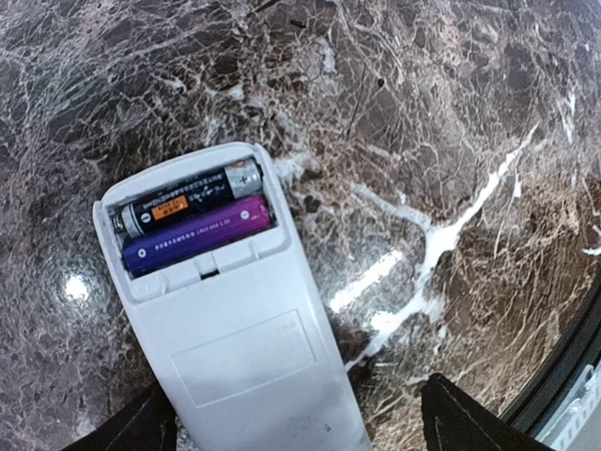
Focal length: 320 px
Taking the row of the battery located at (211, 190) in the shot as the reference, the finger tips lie below it.
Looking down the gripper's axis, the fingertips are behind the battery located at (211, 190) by 2.2cm.
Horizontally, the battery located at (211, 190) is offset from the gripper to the left.
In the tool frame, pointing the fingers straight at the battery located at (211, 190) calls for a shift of 2.5cm left and 6.1cm up.
